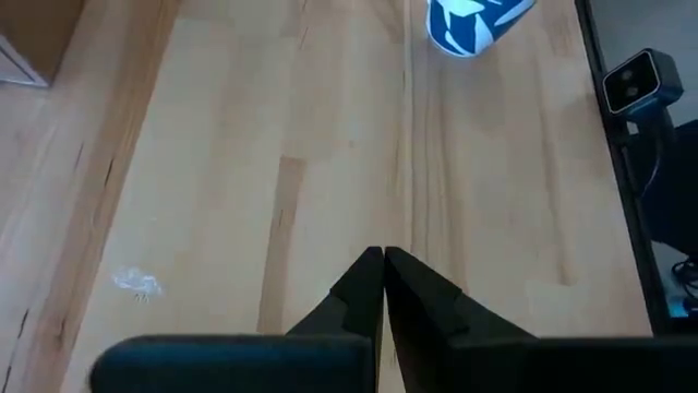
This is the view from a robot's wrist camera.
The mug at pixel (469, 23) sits 295 millimetres from the camera.
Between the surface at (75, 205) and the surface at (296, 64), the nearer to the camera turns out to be the surface at (75, 205).
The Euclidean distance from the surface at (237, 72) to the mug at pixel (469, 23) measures 195 millimetres.
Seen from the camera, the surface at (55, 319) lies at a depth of 187 millimetres.
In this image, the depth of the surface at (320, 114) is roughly 267 millimetres.
